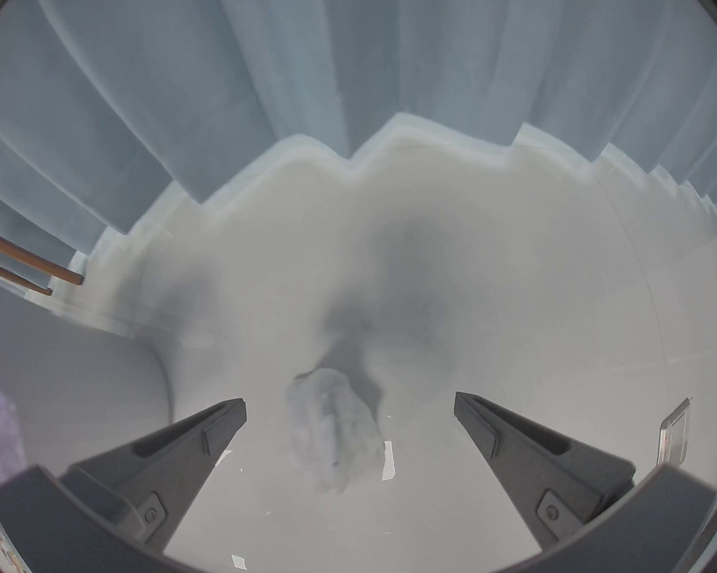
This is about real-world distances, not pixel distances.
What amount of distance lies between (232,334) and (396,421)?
202 mm

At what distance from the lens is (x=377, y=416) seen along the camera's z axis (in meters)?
0.188

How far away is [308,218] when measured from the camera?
280 mm

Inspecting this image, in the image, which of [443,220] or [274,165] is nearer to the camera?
[443,220]

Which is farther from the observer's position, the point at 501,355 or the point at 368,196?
the point at 368,196

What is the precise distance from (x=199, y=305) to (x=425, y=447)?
0.309m

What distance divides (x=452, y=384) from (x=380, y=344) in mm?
78

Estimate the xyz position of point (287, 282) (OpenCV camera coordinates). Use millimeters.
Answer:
(-82, -4, 253)

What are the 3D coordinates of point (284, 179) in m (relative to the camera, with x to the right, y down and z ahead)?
(-0.112, -0.163, 0.316)

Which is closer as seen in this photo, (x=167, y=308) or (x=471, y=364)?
(x=471, y=364)

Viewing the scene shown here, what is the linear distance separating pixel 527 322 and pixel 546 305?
34 millimetres

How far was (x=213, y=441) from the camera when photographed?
6.2 centimetres

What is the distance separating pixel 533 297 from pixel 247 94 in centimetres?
41.1

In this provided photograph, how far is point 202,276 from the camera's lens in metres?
0.276

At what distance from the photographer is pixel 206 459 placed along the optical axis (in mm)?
56

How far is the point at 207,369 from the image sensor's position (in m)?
0.229

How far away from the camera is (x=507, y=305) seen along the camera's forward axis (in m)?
0.206

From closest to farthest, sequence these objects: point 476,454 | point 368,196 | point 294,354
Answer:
1. point 476,454
2. point 294,354
3. point 368,196

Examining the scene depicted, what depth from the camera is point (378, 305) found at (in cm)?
22.9

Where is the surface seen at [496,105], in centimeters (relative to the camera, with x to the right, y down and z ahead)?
(16.1, -20.9, 19.6)

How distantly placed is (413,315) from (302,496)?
0.211 m

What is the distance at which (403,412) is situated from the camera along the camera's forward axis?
18.7 cm

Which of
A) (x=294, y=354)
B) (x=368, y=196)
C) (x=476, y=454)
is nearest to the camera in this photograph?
(x=476, y=454)
